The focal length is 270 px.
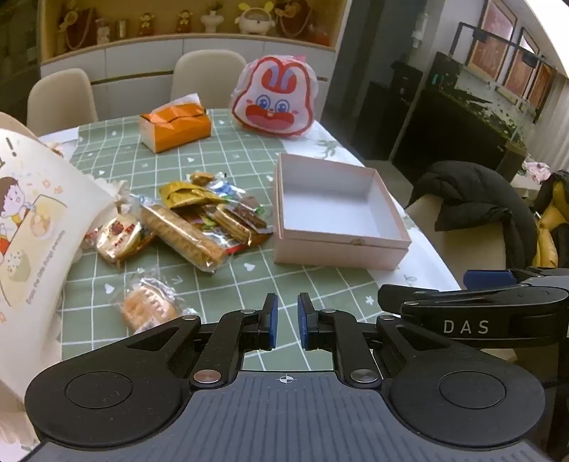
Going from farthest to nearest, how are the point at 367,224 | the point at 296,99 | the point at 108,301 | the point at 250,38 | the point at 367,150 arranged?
the point at 367,150, the point at 250,38, the point at 296,99, the point at 367,224, the point at 108,301

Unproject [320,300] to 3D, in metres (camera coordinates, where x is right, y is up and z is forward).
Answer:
(0.047, -0.089, 0.350)

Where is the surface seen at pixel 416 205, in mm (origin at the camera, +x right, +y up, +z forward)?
(436, 98, 809)

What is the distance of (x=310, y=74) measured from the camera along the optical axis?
570mm

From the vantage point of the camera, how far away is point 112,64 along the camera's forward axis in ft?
3.075

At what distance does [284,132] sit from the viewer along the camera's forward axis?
2.110ft

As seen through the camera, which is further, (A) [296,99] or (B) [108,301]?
(A) [296,99]

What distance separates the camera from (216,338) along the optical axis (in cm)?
7.8

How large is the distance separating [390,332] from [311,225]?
0.373 meters

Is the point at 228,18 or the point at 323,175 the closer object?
the point at 323,175

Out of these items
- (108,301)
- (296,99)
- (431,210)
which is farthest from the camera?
(431,210)

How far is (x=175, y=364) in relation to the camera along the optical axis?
0.215 ft

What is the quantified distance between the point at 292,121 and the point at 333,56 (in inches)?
41.26

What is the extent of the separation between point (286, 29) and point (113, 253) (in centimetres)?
165.9

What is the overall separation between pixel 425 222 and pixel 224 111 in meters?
0.696

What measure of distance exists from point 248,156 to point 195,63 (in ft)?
2.817

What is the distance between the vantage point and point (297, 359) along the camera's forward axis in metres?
0.289

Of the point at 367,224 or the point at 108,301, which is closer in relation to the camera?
the point at 108,301

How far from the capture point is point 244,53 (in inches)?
45.62

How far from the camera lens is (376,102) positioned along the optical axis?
2124mm

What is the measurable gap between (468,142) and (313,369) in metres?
2.103

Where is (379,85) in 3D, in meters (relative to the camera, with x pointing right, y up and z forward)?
(0.843, 1.347, 2.026)

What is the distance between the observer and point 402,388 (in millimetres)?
51
